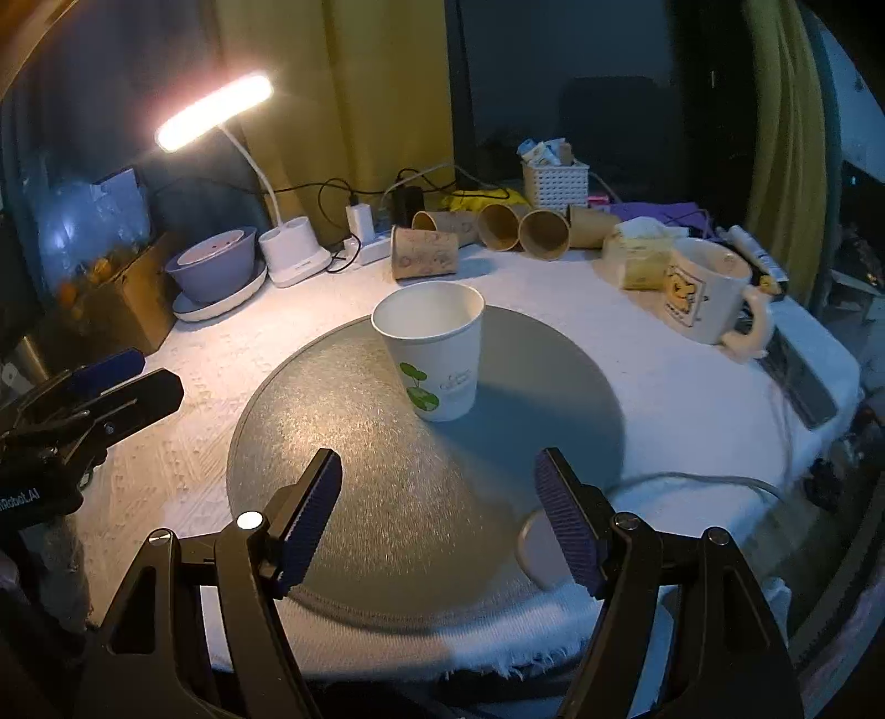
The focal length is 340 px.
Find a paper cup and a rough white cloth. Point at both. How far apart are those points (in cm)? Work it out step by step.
Paper cup: at (431, 360), depth ≈ 20.3 cm
Rough white cloth: at (702, 413), depth ≈ 21.5 cm
Difference in the image plane ≈ 22.5 cm
Depth difference = 21.5 - 20.3 = 1.2 cm
Straight-line distance = √(difference in the image plane² + depth difference²) = √(22.5² + 1.2²) = 22.5 cm
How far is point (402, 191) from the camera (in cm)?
48.9
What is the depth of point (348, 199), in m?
0.499
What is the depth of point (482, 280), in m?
0.416
